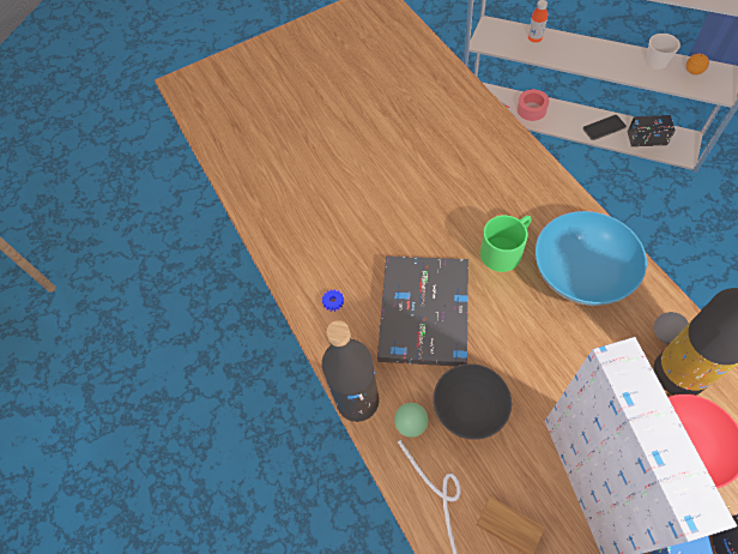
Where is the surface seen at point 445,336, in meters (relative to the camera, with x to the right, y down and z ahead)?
(0.137, 0.107, 1.082)

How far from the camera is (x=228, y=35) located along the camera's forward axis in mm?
2635

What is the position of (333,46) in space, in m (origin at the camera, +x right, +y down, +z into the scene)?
(-0.088, -0.576, 1.507)

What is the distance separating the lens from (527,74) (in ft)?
7.85

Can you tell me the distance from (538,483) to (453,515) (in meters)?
0.15

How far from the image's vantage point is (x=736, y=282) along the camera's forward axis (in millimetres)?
1895

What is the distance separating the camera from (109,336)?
6.426 ft

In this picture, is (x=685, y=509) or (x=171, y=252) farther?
(x=171, y=252)

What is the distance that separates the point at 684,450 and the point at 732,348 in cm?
24.4

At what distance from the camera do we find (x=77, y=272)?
2.09m

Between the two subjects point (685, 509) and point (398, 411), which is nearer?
point (685, 509)

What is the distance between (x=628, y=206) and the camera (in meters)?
2.06

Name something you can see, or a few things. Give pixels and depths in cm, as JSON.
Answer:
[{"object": "ball", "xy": [411, 420], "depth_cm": 98.0}, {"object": "gear", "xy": [336, 302], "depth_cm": 114.2}, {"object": "block", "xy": [510, 527], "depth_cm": 91.6}]

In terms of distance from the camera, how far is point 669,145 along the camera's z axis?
7.093 ft

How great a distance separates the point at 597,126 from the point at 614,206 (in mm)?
349

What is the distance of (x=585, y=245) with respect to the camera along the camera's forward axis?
1.17 meters

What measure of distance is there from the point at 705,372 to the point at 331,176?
797 mm

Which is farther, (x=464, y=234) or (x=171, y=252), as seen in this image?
(x=171, y=252)
